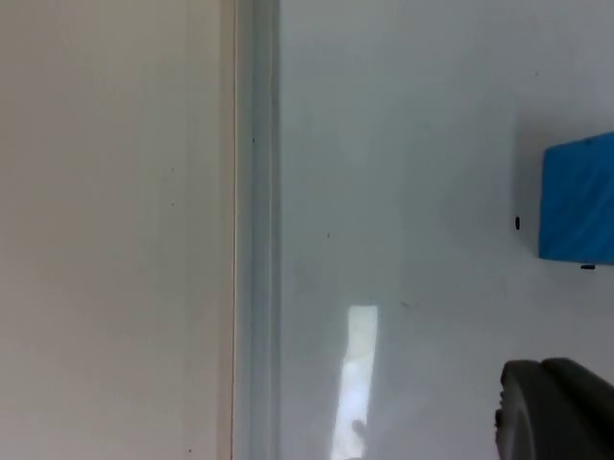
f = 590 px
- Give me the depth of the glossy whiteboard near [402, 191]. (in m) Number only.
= 0.251
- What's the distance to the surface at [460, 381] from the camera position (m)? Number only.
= 0.252
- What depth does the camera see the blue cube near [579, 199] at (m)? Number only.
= 0.239
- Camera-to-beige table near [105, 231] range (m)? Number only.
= 0.216
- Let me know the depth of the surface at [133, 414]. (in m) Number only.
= 0.215
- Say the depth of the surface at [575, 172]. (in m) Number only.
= 0.244
